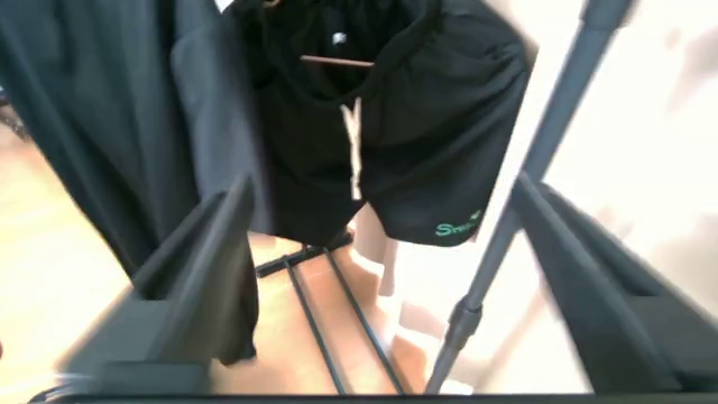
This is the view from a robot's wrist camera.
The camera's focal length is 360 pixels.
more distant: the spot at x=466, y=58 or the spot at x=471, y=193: spot at x=471, y=193
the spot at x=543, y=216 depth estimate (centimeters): 12.3
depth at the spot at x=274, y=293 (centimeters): 124.2
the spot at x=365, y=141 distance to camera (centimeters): 49.7
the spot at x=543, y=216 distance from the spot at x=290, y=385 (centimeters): 108.9
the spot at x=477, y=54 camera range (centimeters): 43.1
